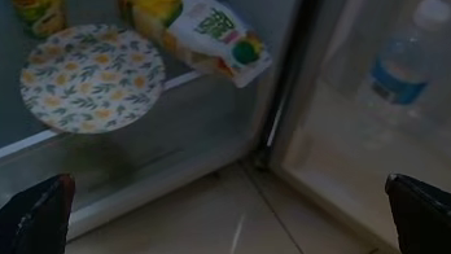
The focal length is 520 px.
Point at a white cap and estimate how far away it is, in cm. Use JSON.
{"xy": [434, 13], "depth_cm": 39.3}
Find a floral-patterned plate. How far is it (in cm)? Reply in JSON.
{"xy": [92, 78], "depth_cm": 54.7}
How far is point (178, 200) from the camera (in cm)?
78.0
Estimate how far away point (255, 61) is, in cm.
53.0
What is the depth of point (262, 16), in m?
0.574
